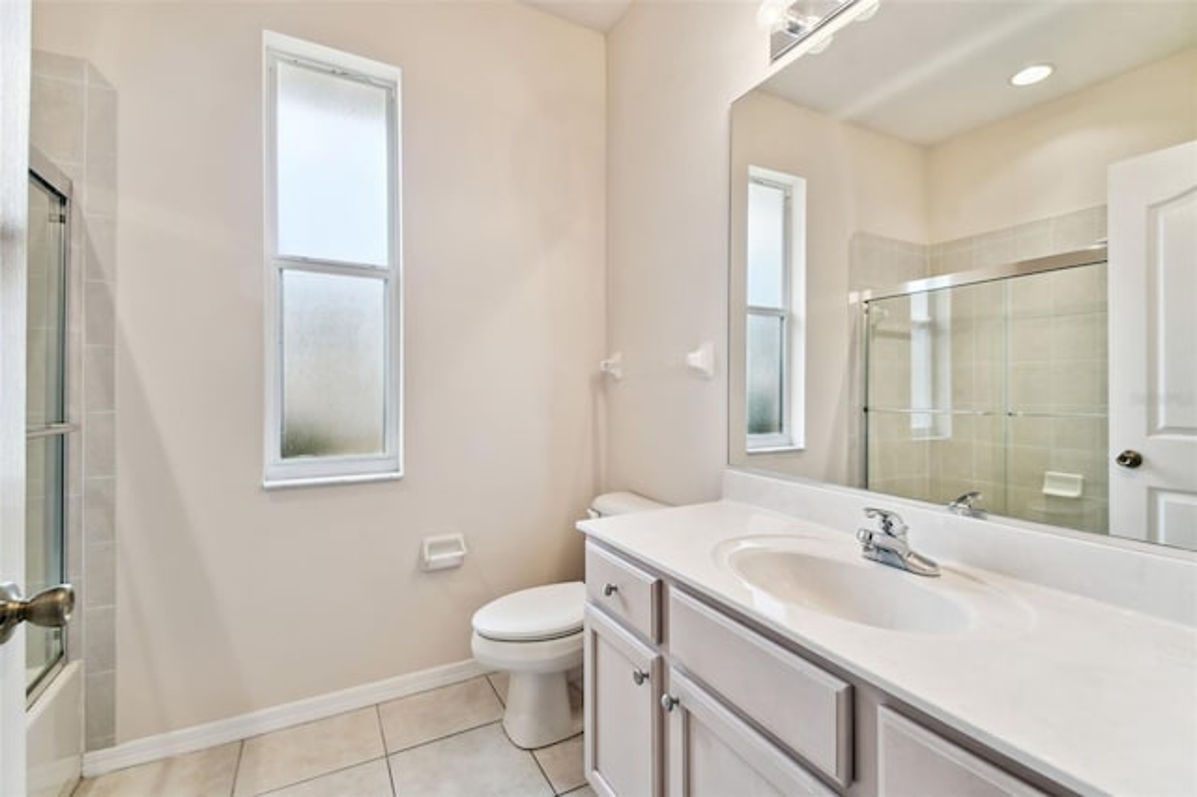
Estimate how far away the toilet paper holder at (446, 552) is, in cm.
203.2
